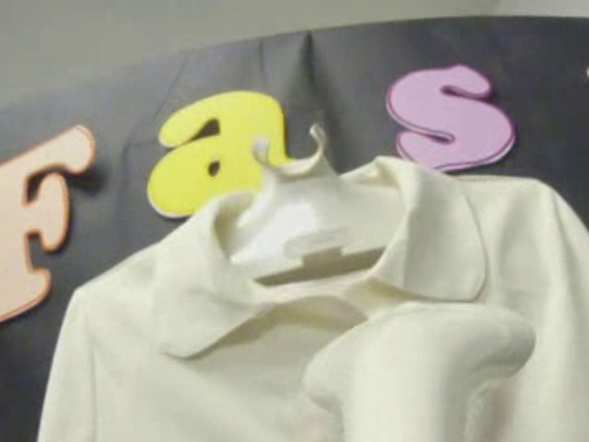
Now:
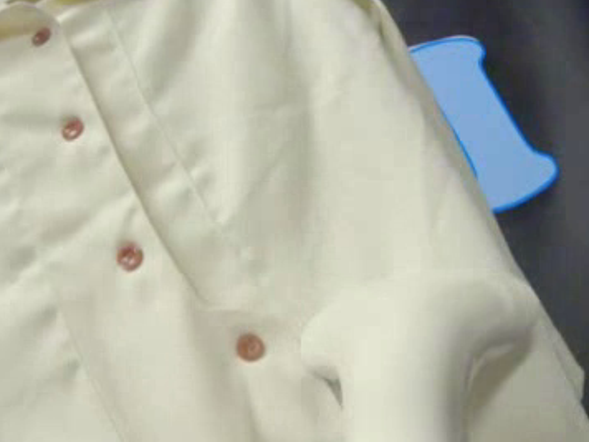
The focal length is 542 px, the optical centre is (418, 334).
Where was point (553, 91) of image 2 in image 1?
out of view
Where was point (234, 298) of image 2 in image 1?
out of view
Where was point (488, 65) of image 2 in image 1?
out of view
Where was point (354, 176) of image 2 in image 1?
out of view
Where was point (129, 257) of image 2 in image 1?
out of view
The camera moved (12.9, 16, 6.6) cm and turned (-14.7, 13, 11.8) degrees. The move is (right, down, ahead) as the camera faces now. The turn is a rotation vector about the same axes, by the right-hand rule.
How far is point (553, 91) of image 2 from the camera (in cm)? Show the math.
Match in image 1: out of view, so can't triangulate
Depth by eye ~ 73.3 cm
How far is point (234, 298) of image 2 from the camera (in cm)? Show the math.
Match in image 1: out of view, so can't triangulate
Depth by eye ~ 26.8 cm
